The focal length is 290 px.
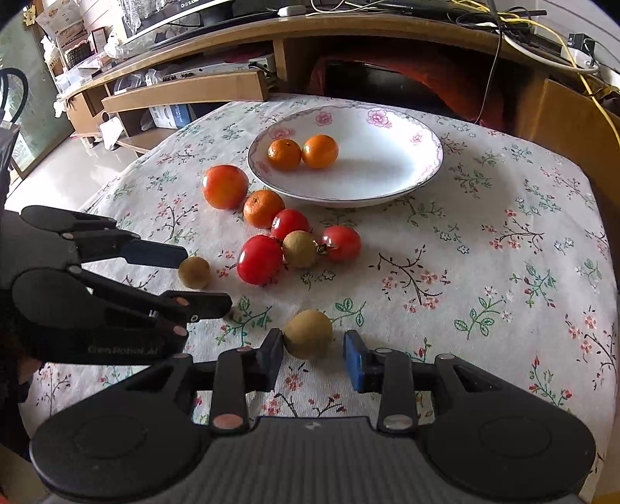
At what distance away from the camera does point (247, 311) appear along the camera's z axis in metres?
0.190

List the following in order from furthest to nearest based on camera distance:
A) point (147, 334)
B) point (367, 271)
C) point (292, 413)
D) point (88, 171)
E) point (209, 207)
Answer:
point (88, 171) → point (209, 207) → point (367, 271) → point (292, 413) → point (147, 334)

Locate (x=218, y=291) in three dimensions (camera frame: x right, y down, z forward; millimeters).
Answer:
(-68, 16, 202)

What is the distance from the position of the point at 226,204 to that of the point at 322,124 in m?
0.153

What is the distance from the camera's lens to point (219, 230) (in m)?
0.239

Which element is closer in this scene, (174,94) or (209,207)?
(209,207)

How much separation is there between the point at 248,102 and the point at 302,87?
0.330 feet

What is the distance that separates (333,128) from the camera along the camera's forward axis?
30.0 cm

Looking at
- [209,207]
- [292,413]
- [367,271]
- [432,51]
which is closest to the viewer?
[292,413]

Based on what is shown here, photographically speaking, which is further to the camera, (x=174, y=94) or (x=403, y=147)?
(x=174, y=94)

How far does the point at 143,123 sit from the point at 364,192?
922mm

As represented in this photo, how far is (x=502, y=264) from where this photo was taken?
0.596 ft

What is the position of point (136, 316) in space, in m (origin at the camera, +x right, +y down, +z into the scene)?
(-0.080, 0.021, 0.112)

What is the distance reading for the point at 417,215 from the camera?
0.222 meters

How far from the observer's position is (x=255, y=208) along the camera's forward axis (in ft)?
0.711

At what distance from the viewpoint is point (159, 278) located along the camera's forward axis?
21.4 centimetres

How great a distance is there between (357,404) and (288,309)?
0.250 ft

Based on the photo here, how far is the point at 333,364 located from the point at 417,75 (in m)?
0.421

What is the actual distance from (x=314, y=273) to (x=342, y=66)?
1.348ft

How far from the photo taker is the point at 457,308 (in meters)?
0.169

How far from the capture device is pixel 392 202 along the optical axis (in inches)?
9.27

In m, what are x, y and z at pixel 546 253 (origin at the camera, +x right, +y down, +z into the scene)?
(0.189, -0.013, 0.177)

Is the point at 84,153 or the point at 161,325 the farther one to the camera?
the point at 84,153
